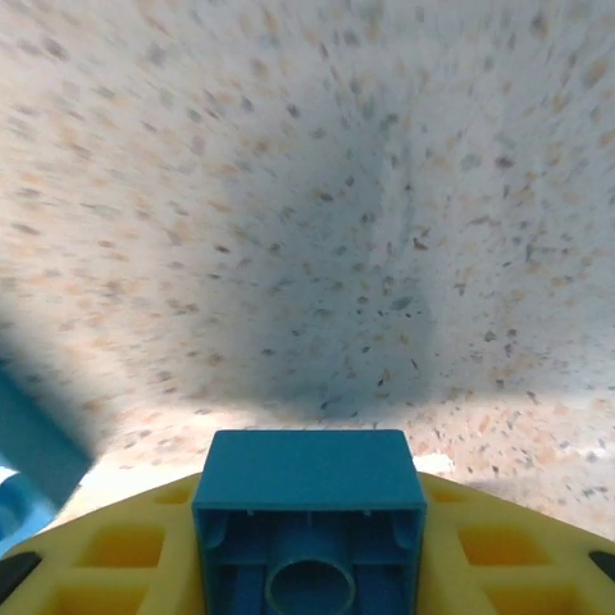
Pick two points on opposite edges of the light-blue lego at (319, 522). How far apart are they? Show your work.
True size ≈ 3.2 cm
Edges: (195, 522), (423, 522)
Size in pixels = 423 − 195 = 228 px
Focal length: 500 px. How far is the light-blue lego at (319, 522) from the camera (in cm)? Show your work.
Depth = focal length × true size ÷ size in pixels = 500 × 3.2 ÷ 228 = 7.0 cm
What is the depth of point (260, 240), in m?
0.103
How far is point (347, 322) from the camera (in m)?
0.108
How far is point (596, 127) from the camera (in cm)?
9.6
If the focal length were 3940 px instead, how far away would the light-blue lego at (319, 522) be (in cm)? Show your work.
Depth = focal length × true size ÷ size in pixels = 3940 × 3.2 ÷ 228 = 55.3 cm
